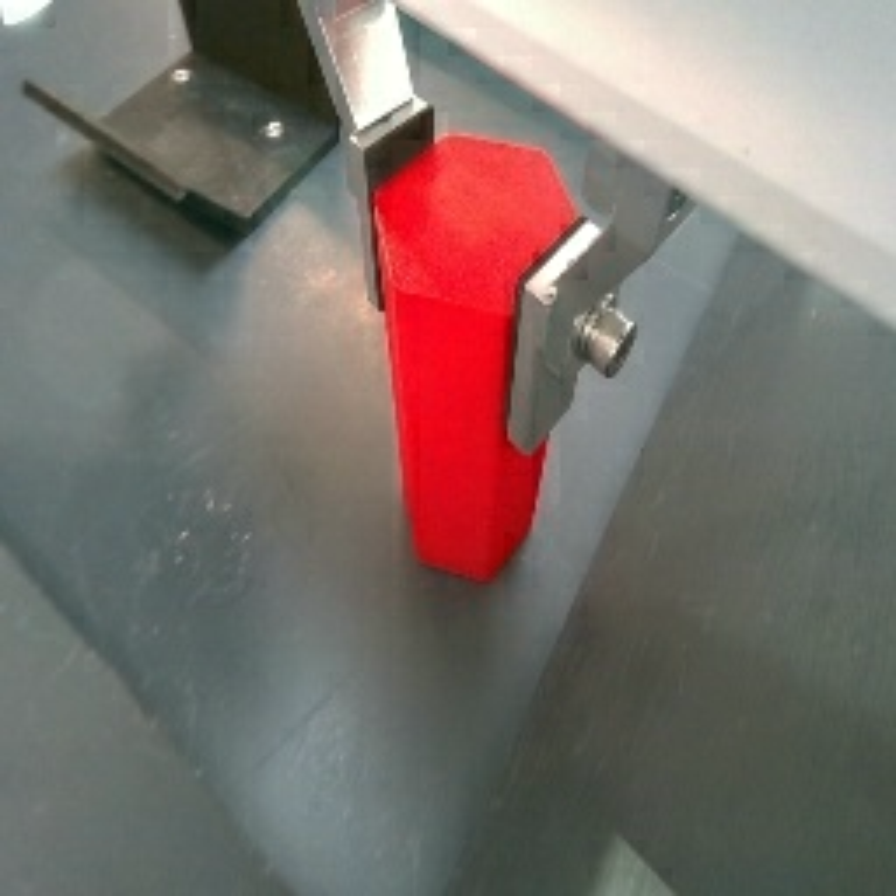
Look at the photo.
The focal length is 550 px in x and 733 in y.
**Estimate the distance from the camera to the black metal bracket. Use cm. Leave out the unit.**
30.6

